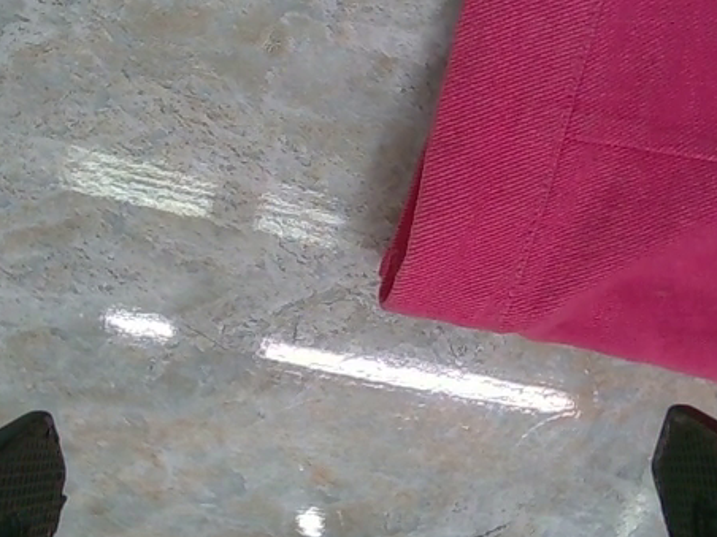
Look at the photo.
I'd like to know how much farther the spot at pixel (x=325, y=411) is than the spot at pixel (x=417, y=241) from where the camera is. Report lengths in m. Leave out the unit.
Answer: 0.054
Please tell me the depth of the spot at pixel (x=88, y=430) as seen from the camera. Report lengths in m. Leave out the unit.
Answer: 0.229
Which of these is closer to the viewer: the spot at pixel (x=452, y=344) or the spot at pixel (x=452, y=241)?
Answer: spot at pixel (x=452, y=241)
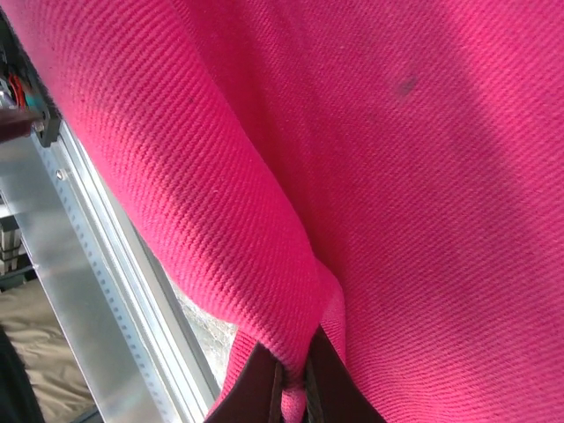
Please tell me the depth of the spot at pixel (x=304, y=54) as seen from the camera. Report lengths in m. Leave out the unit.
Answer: 0.107
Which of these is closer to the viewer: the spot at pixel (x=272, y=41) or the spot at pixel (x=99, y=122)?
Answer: spot at pixel (x=99, y=122)
